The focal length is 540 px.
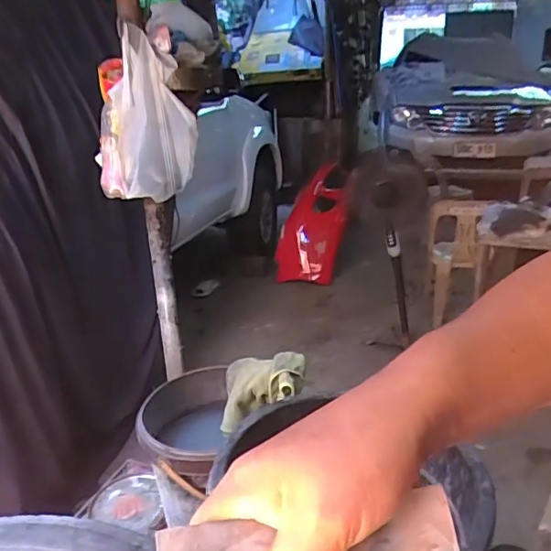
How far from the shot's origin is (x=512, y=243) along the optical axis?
2.164 m

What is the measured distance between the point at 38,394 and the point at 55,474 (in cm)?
29.2

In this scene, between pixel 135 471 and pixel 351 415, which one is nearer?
pixel 351 415

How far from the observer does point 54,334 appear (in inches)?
75.51

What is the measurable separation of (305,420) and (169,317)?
5.000 ft

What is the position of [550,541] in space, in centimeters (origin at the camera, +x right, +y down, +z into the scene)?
(62.2, 60.1, 122.0)

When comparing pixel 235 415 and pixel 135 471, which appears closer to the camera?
pixel 235 415

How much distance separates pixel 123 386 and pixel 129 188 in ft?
3.629

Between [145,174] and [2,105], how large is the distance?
80.4 centimetres

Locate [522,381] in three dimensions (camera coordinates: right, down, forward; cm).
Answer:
(14.3, 6.1, 31.3)

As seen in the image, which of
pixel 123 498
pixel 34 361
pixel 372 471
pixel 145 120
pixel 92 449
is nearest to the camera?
pixel 372 471

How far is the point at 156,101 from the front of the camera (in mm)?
1323

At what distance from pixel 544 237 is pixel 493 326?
81.14 inches

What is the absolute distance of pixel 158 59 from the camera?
1.370 meters

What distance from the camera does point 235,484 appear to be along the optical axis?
0.254m

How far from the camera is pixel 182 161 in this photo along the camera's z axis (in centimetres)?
141.3

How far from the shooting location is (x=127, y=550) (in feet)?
1.961

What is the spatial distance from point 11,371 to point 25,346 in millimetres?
103

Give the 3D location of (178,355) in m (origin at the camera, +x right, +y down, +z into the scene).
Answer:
(-0.322, 0.267, 1.798)

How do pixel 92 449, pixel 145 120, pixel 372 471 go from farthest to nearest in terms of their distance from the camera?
pixel 92 449
pixel 145 120
pixel 372 471

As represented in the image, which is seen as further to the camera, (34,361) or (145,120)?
(34,361)

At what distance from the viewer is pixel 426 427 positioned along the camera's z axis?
266mm

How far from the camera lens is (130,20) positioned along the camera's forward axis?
4.317 feet
